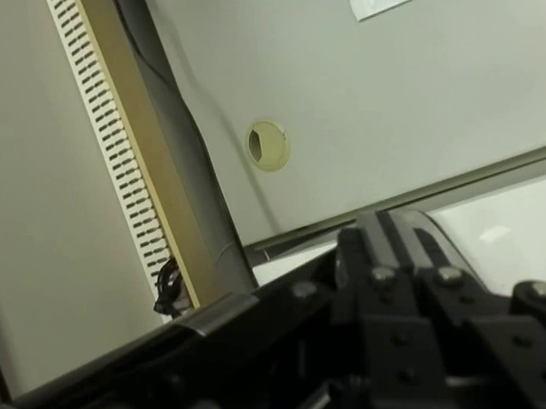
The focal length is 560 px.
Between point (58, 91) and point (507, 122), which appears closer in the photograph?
point (507, 122)

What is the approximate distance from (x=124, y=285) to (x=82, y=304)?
0.169 feet

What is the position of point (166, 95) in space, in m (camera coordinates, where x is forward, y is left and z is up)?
(0.740, 0.141, 0.146)

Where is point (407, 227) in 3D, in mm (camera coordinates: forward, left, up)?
(160, -39, -7)

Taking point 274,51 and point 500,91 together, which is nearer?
point 500,91

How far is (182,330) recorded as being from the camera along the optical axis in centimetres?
25.6

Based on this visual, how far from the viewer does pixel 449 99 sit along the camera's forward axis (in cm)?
56.3

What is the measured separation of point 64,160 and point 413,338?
2.054 feet

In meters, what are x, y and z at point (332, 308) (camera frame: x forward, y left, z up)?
(0.124, -0.013, -0.023)

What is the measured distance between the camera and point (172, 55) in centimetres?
76.8

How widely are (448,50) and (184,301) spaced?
1.328ft

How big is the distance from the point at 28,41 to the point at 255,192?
1.080 feet

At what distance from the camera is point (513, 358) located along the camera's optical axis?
3.68 inches

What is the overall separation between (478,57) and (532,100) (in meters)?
0.07

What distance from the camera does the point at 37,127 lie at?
0.65 metres

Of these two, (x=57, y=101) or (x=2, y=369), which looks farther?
(x=57, y=101)

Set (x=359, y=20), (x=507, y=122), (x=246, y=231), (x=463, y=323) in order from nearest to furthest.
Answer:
1. (x=463, y=323)
2. (x=507, y=122)
3. (x=359, y=20)
4. (x=246, y=231)

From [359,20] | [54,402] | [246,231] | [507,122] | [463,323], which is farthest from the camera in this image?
[246,231]

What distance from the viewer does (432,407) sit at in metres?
0.08

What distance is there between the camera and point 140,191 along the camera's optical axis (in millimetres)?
663

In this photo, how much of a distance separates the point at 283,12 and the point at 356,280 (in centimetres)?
58.3

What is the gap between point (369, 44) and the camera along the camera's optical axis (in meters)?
0.60

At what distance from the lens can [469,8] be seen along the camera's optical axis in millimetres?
552
